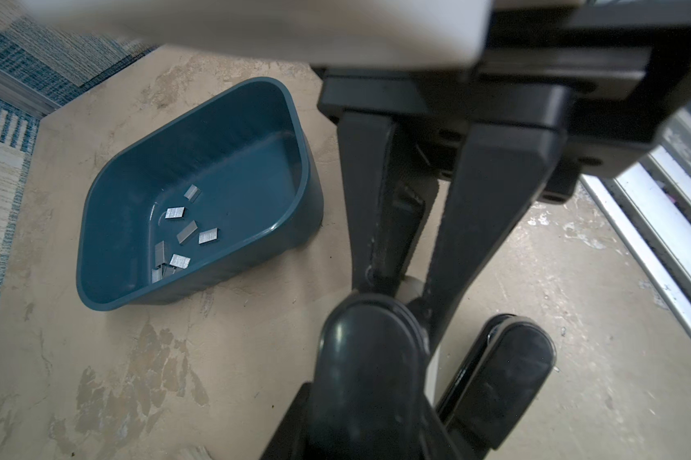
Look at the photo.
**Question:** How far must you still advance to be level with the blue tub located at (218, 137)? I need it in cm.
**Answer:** 26.5 centimetres.

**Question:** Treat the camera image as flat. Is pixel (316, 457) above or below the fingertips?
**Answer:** Below.

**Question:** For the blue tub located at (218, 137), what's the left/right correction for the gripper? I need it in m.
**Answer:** 0.153 metres to the left.

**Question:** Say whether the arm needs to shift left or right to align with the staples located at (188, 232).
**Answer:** Left.

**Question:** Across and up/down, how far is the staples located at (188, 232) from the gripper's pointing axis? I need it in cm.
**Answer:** 18.8 centimetres to the left; 5.2 centimetres down.

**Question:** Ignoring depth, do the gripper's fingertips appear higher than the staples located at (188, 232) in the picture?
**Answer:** No.

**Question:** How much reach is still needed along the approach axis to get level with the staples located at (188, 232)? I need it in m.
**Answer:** 0.220 metres.

